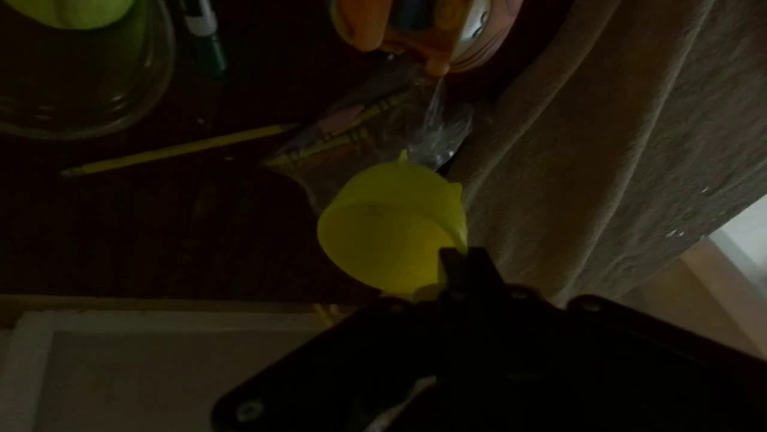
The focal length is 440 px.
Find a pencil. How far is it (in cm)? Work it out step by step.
Pixel: (179, 149)
Edge pixels: (61, 174), (297, 125)
Size in pixels = √((297 − 61)² + (174 − 125)²) = 241 px
Physical size ≈ 17.3 cm
Depth = focal length × physical size ÷ size in pixels = 440 × 17.3 ÷ 241 = 31.6 cm
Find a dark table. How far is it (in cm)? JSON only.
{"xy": [210, 240], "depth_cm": 41.5}
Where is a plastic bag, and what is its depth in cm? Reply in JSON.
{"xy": [383, 129], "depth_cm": 34.8}
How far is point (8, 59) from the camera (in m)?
0.254
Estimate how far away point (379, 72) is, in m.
0.326
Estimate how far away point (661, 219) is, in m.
0.609
